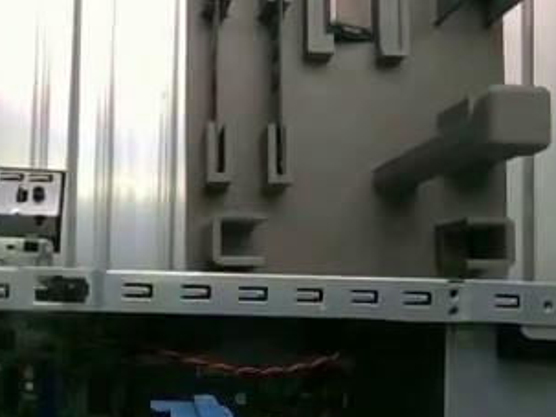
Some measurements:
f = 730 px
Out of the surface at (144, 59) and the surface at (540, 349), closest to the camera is the surface at (540, 349).
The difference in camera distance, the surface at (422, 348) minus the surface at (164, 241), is -12 centimeters.
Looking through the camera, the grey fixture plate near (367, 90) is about 49 centimeters away.
